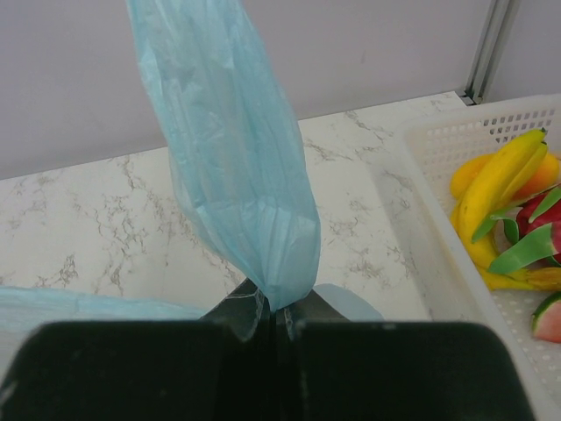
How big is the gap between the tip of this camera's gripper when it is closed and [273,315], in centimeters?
6.7

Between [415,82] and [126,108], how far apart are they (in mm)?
527

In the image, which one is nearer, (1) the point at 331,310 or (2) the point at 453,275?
(1) the point at 331,310

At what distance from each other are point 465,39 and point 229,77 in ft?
2.178

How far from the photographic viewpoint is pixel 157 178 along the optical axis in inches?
23.31

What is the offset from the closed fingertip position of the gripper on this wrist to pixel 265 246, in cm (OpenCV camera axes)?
(-0.1, -1.3, -7.1)

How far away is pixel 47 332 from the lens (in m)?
0.034

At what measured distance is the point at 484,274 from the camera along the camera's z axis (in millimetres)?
350

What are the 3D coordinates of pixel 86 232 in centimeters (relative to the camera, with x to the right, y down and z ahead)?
(-30.2, 3.4, 53.4)

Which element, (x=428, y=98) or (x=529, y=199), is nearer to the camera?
(x=529, y=199)

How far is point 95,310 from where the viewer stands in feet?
1.456

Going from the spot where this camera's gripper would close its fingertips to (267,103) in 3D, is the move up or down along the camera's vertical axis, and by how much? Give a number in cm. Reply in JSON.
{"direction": "up", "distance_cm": 4.3}

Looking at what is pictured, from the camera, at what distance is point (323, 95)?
628mm

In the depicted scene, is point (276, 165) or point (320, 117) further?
point (320, 117)

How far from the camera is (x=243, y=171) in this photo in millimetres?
74

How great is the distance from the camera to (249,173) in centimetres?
7.4

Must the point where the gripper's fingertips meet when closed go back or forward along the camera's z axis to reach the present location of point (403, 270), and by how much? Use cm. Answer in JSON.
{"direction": "forward", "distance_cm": 26.3}

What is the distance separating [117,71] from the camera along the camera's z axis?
1.810 ft

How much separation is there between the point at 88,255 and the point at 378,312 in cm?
41.5

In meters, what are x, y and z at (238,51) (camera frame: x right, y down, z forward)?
(-0.008, -0.032, 0.068)

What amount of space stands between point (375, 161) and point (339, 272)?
0.672ft

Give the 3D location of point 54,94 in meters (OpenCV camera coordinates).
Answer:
(-0.375, -0.195, 0.566)

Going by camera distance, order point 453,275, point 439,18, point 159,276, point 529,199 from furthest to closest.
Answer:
point 439,18
point 159,276
point 453,275
point 529,199

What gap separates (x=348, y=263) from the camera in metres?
0.429

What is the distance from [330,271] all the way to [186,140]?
375 mm

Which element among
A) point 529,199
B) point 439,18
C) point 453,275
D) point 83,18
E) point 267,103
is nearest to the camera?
point 267,103

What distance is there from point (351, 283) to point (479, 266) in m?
0.137
